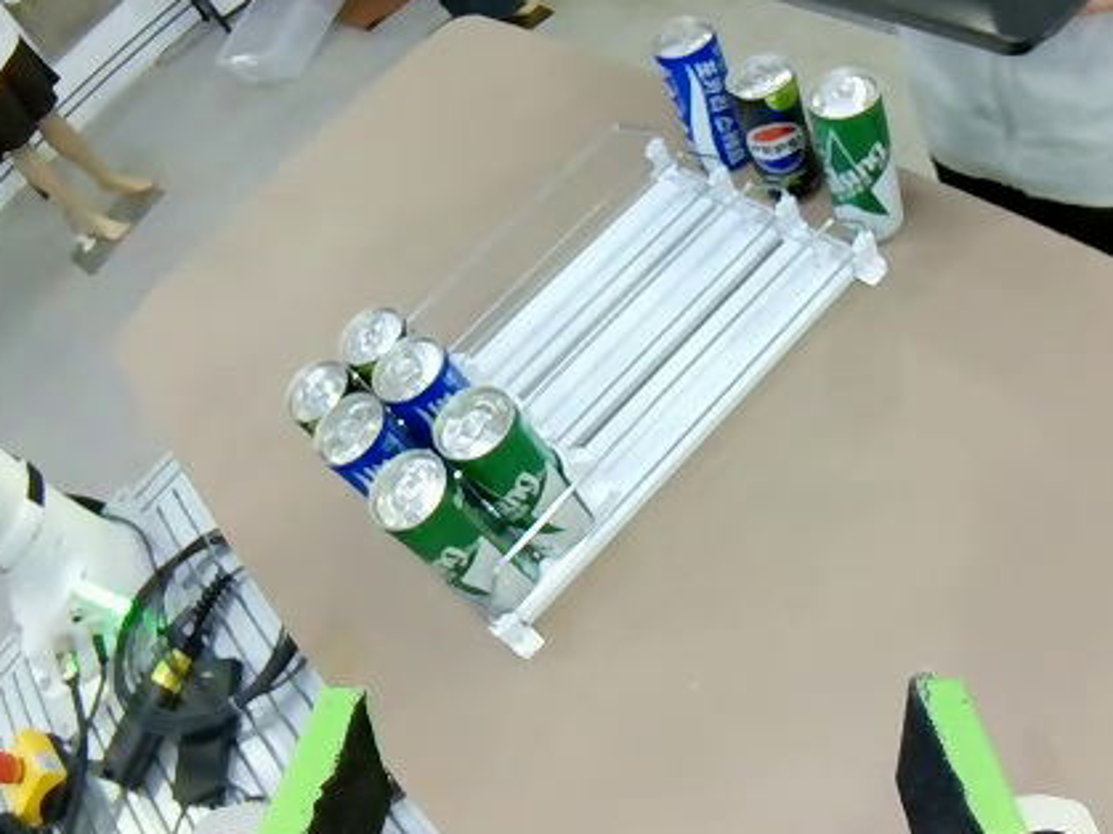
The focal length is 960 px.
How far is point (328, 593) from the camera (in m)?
0.695
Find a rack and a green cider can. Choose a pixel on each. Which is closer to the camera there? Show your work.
Rack: at (641, 296), depth ≈ 75.1 cm
Green cider can: at (482, 428), depth ≈ 54.3 cm
Depths: 54.3 < 75.1
Closer: green cider can
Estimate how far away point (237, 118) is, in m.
3.185
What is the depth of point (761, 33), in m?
2.399
